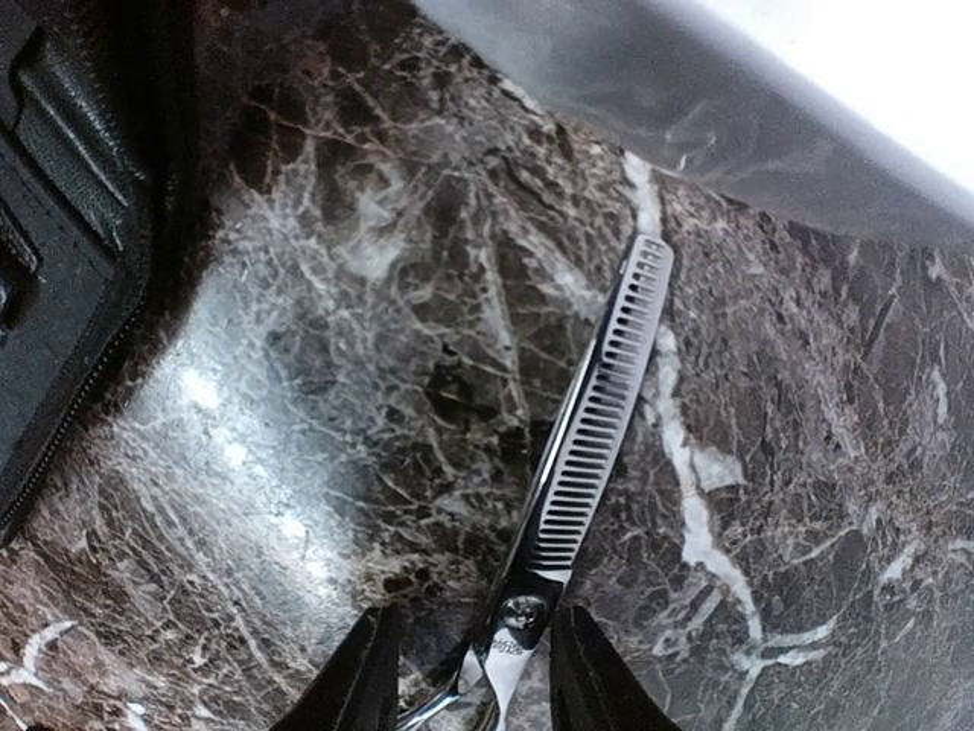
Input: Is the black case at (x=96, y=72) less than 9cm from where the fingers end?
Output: no
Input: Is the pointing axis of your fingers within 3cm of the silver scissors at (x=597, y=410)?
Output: no
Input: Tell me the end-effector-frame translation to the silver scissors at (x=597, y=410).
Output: 2.1cm to the right, 4.1cm up, 1.6cm forward
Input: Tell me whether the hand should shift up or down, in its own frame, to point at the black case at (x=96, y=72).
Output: up
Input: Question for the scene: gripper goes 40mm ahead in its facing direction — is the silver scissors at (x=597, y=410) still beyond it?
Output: no
